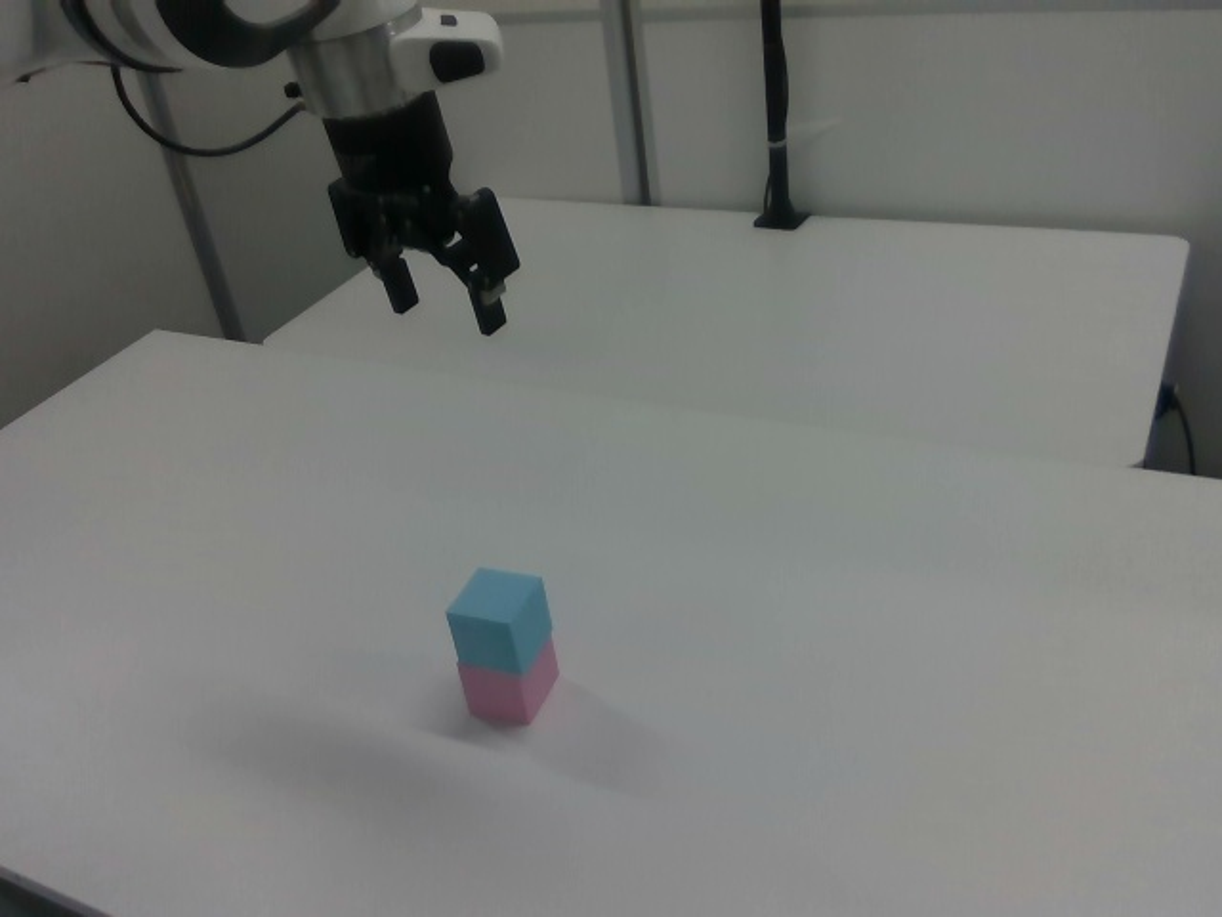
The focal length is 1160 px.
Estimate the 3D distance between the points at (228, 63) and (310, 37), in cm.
7.5
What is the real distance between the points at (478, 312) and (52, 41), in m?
0.300
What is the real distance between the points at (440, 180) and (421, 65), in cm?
7.7
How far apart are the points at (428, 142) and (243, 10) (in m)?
0.159
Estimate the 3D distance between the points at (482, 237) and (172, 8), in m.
0.230
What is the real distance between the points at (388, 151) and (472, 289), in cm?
10.7
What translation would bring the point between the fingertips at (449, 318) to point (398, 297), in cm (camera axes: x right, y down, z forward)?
-4.0, -1.7, 1.4
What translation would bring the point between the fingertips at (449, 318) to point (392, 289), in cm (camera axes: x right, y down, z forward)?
-4.3, -2.2, 0.8
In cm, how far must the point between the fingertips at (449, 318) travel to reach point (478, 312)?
5.1
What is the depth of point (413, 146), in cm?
73.9
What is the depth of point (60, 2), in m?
0.650
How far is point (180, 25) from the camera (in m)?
0.604
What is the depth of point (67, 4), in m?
0.648
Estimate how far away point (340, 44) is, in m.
0.688
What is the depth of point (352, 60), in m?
0.694
